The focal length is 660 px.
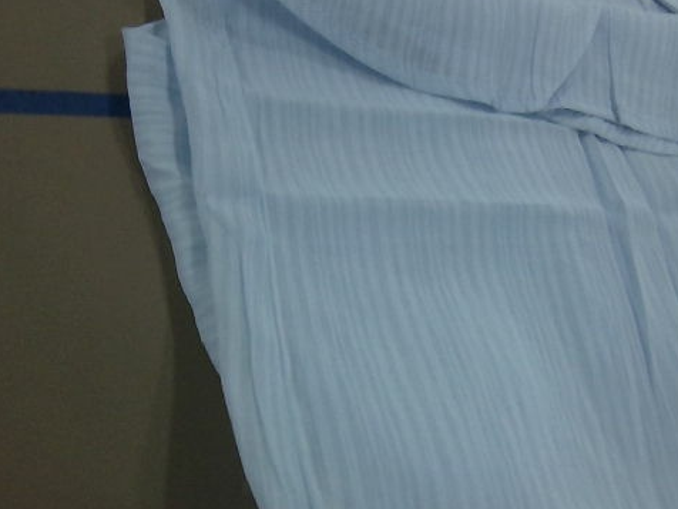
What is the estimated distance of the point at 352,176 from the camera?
9.72 inches

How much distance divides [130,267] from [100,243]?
13 millimetres

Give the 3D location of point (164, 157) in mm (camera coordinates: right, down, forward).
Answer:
(-60, -33, 233)

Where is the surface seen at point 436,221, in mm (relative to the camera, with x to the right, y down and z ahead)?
(36, -12, 246)

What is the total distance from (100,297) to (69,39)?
0.328 ft

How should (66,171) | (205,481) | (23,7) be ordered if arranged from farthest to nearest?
(23,7)
(66,171)
(205,481)

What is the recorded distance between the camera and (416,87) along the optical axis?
0.273m

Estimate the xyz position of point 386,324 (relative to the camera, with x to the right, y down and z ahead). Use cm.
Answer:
(1.6, 2.4, 22.6)

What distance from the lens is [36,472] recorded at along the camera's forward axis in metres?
0.185

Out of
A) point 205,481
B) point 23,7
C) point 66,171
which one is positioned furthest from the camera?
point 23,7

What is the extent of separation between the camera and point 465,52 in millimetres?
279

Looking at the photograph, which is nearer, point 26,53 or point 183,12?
point 26,53

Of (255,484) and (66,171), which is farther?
(66,171)

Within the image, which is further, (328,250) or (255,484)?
(328,250)

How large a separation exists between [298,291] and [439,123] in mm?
96

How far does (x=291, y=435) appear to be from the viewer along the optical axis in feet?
0.662

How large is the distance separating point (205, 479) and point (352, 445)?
4.5 cm

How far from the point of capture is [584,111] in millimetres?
289

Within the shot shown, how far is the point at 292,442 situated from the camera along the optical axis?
0.660 feet

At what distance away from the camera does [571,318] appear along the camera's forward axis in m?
0.245

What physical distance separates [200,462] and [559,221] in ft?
0.528

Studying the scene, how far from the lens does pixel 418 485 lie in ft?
0.666

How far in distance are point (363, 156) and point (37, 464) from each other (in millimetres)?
150
